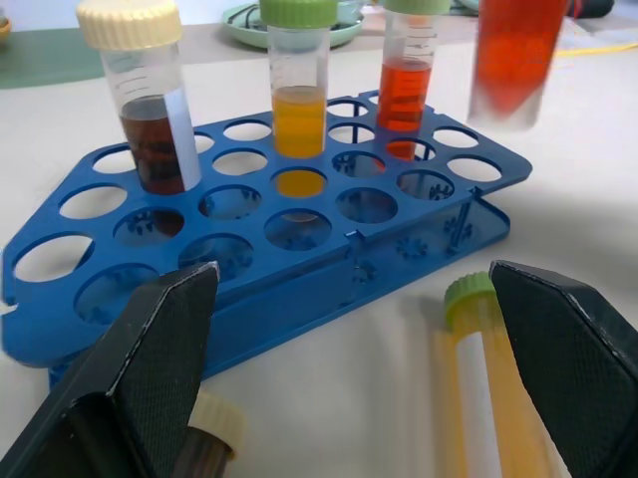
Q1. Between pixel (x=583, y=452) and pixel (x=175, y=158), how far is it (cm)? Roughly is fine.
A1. 17 centimeters.

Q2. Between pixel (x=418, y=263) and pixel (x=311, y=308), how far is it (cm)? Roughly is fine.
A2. 6 centimeters.

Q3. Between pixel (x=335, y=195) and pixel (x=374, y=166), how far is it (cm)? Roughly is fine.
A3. 4 centimeters.

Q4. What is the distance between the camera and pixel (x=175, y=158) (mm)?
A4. 177 millimeters.

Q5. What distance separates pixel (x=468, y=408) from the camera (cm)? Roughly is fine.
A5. 14 centimeters.

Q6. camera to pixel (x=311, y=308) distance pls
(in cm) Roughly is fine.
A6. 18 centimeters.

